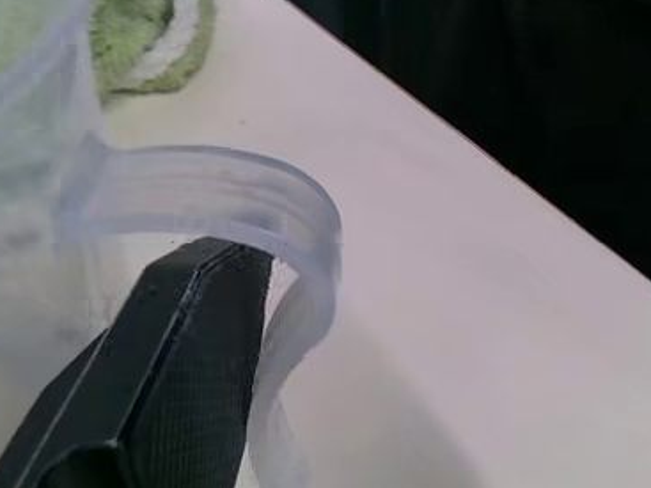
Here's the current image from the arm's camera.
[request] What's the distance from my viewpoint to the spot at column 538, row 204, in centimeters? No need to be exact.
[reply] 23 cm
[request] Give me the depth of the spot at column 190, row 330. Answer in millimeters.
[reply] 69 mm
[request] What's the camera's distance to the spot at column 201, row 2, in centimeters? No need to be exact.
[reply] 29 cm
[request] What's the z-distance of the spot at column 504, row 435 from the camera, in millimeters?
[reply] 155 mm
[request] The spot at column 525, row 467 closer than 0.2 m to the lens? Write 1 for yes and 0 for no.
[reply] 1
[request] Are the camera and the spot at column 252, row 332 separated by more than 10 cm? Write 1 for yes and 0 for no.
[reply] 0
